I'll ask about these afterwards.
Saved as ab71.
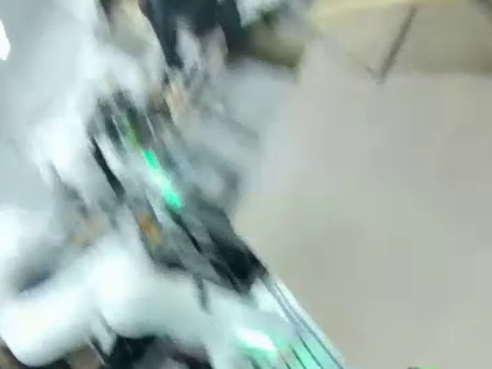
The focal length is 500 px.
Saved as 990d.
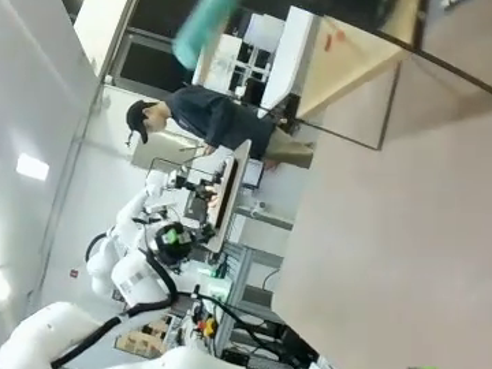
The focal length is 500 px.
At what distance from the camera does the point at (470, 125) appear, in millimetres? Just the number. 589
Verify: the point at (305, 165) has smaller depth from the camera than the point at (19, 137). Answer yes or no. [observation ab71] yes
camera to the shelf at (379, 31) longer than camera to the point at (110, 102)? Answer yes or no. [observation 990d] no
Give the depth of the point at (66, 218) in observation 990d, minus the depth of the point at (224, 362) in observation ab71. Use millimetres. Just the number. 4389
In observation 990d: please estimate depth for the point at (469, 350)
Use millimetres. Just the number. 454
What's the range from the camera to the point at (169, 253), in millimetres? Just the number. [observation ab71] 2285
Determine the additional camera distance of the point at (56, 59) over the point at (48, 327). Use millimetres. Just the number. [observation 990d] 3035
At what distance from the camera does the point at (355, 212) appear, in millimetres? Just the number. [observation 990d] 884
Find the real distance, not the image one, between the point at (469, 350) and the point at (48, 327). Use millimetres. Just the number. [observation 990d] 843
